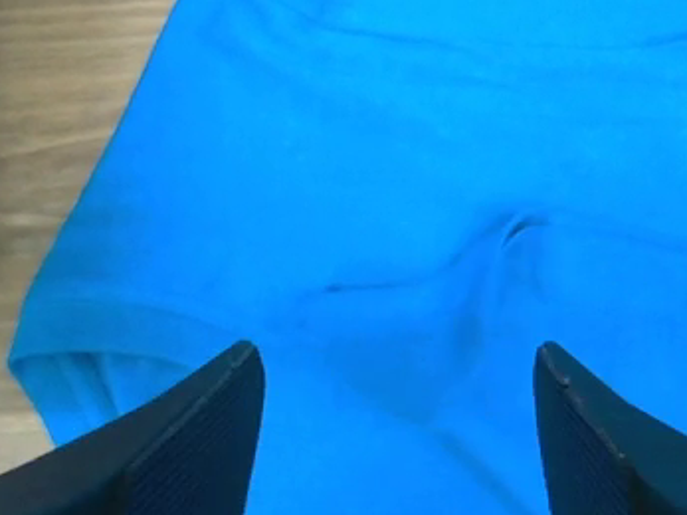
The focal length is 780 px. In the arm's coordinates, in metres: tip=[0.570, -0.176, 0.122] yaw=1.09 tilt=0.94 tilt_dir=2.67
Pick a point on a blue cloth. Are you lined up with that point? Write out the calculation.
Blue cloth: at (587, 66)
Going straight down, the gripper lands at: (412, 343)
Offset right in the image ≈ 0.054 m
Offset up in the image ≈ 0.085 m
Image right, in the arm's axes = (cos(yaw), sin(yaw)) = (cos(1.09), sin(1.09)) = (0.462, 0.887)
Image up, in the arm's axes = (-sin(yaw), cos(yaw)) = (-0.887, 0.462)
Move = offset right × image right + offset up × image up = 0.054 × (0.462, 0.887) + 0.085 × (-0.887, 0.462) = (-0.050, 0.087) m
Target = tip + move = (0.570, -0.176) + (-0.050, 0.087) = (0.520, -0.089) m
Length of the move = √((-0.050)² + 0.087²) = 0.100 m
Lined up (within 0.02 m)? 0.100 ≥ 0.02, so no
